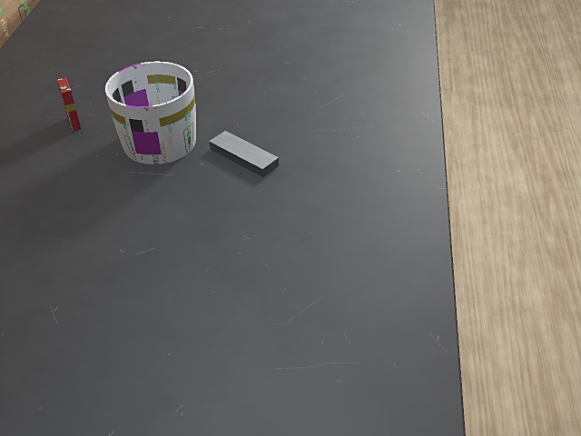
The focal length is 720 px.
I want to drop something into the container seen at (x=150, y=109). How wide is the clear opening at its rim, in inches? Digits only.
4
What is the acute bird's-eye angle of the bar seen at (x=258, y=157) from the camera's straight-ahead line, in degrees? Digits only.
48
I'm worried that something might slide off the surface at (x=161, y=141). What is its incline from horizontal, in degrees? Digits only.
85
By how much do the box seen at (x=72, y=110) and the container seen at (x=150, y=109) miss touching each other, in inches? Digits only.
2
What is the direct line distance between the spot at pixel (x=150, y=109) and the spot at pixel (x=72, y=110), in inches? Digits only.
6
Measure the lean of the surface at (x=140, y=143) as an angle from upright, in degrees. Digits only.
5
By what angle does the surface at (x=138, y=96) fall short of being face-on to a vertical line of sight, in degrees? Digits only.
86
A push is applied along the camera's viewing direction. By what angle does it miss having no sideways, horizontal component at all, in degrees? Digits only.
48
